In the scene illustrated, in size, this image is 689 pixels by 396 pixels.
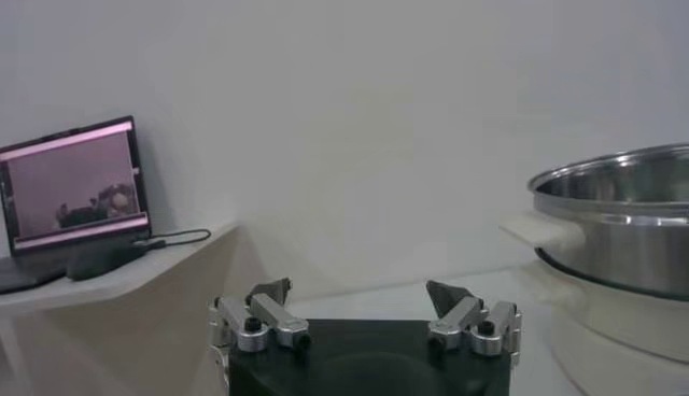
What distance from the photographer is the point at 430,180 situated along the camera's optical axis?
2.271 feet

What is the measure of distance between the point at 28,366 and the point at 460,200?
1.133 metres

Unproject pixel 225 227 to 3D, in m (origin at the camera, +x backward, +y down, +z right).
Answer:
(-0.700, 0.055, -0.239)

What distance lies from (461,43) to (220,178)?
1.791 feet

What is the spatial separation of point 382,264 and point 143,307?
0.570 metres

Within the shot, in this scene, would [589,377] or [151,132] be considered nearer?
[589,377]

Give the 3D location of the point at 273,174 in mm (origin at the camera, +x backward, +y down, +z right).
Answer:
(-732, -51, -149)

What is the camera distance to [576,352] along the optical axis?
0.363 meters

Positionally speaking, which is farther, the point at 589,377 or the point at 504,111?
the point at 504,111

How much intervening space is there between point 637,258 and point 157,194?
0.816 metres

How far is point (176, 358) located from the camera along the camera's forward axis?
0.833 meters

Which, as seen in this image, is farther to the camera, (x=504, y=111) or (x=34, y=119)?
(x=34, y=119)

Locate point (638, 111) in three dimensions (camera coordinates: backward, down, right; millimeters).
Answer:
(-620, -156, 518)

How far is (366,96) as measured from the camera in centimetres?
68.5

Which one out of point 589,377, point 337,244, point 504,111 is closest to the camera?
point 589,377

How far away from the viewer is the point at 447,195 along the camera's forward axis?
2.270 ft

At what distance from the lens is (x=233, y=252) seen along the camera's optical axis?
77.1 centimetres

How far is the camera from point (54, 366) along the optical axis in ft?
2.904

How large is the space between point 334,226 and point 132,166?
1.453 feet

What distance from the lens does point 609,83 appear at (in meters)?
0.624

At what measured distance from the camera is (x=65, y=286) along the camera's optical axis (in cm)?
46.9

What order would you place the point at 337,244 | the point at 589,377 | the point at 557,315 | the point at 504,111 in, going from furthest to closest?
the point at 337,244 → the point at 504,111 → the point at 557,315 → the point at 589,377

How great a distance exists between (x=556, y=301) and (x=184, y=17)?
79.6 cm
